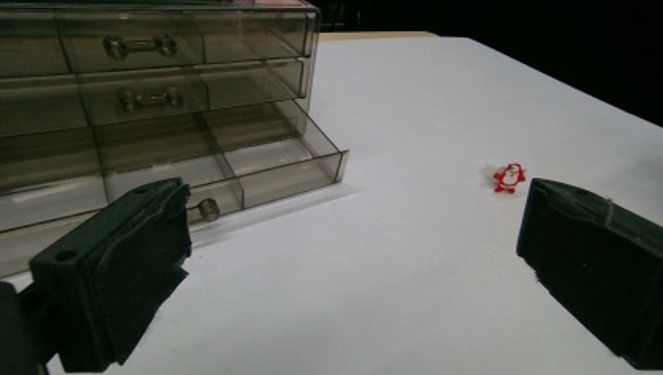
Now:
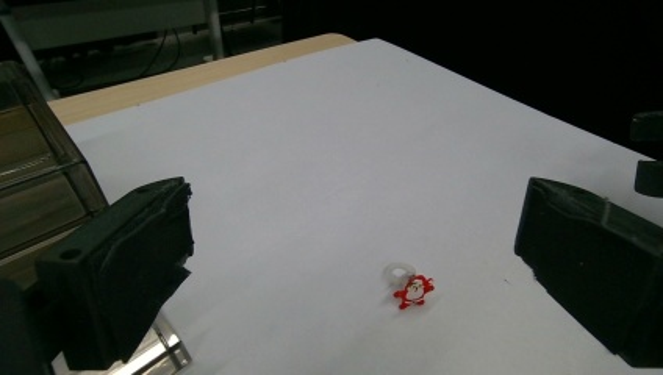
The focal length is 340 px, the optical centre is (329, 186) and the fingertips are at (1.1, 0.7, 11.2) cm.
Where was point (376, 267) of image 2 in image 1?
[474, 166]
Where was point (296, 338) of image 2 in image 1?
[416, 187]
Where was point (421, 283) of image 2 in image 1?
[517, 170]
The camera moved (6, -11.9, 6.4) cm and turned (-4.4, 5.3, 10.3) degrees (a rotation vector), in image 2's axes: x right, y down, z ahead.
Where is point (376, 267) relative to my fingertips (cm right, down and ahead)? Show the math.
Same point in image 1: (474, 166)
Lens distortion: small
Without the rotation = (474, 166) rotated by (4.4, -5.3, -10.3) degrees = (432, 119)
Parallax in y = 119 − 267 = -148 px
Pixels from centre = 119 − 186 = -67 px
Depth = (focal length × move down − pixels from centre × move ahead) / parallax = (340 × (-11.9) − (-67) × 6.4) / (-148) = (-4046 − (-428.8)) / (-148) = -3617.2 / (-148) = 24.4 cm
Right of the camera = (x − centre x) × depth / focal length = (376 − 329) × 24.4 / 340 = 3.4 cm
Down from the camera = (y − centre y) × depth / focal length = (267 − 186) × 24.4 / 340 = 5.8 cm
From the fingertips = (right, down, depth) − fingertips = (3.4, 5.8, 24.4) − (1.1, 0.7, 11.2) = (2.3, 5.1, 13.2) cm
Is that point where the fingertips would close? no
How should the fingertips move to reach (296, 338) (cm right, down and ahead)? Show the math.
Same point in image 1: (416, 187)
Lens distortion: small
Without the rotation = (416, 187) rotated by (4.4, -5.3, -10.3) degrees = (380, 149)
Parallax in y = 149 − 338 = -189 px
Pixels from centre = 149 − 186 = -37 px
Depth = (focal length × move down − pixels from centre × move ahead) / parallax = (340 × (-11.9) − (-37) × 6.4) / (-189) = (-4046 − (-236.8)) / (-189) = -3809.2 / (-189) = 20.2 cm
Right of the camera = (x − centre x) × depth / focal length = (296 − 329) × 20.2 / 340 = -2.0 cm
Down from the camera = (y − centre y) × depth / focal length = (338 − 186) × 20.2 / 340 = 9.0 cm
From the fingertips = (right, down, depth) − fingertips = (-2.0, 9.0, 20.2) − (1.1, 0.7, 11.2) = (-3.1, 8.3, 9.0) cm
Is that point where the fingertips would close? no
